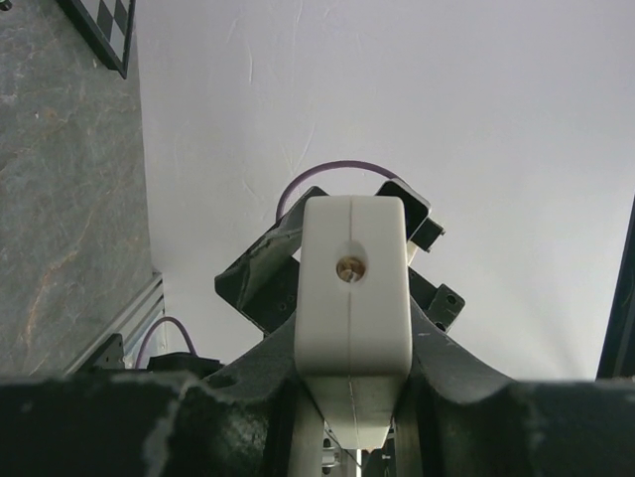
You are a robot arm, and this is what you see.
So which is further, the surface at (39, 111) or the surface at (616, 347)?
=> the surface at (616, 347)
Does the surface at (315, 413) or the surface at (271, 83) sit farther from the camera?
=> the surface at (271, 83)
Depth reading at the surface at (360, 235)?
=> approximately 7.9 centimeters
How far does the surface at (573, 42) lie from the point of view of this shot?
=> approximately 72.3 centimeters
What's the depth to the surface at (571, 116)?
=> approximately 75.6 centimeters
